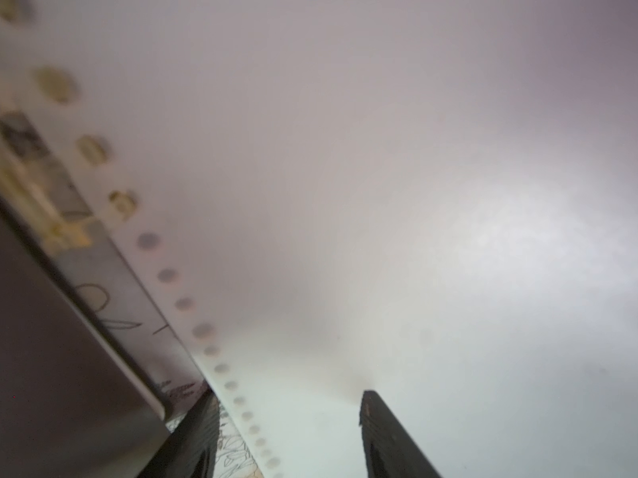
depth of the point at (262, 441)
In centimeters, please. I'd say 11.3 cm.
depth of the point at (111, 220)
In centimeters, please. I'd say 5.7 cm.
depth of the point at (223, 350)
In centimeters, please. I'd say 8.5 cm.
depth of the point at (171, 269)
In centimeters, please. I'd say 6.7 cm.
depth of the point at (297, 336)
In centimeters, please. I'd say 9.4 cm.
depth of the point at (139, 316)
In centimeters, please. I'd say 6.8 cm.
